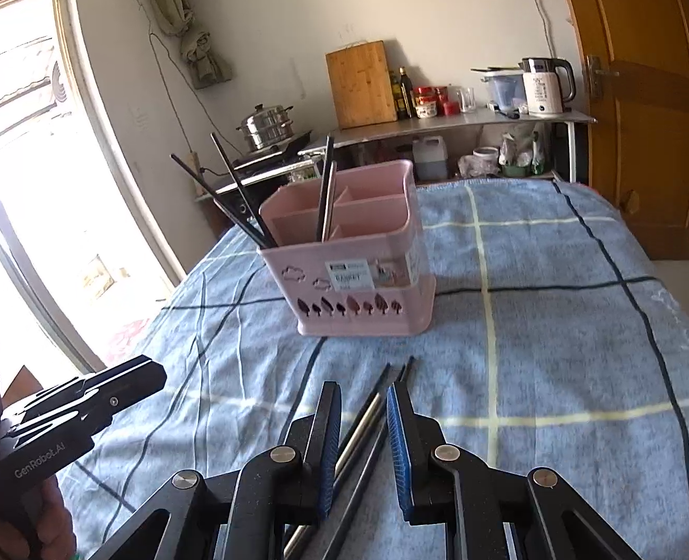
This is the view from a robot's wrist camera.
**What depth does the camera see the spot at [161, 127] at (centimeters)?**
129 centimeters

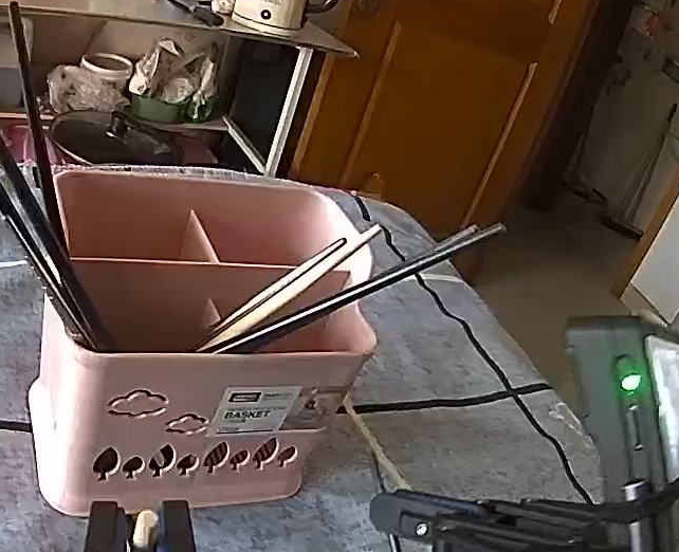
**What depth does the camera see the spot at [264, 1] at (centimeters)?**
124 centimeters

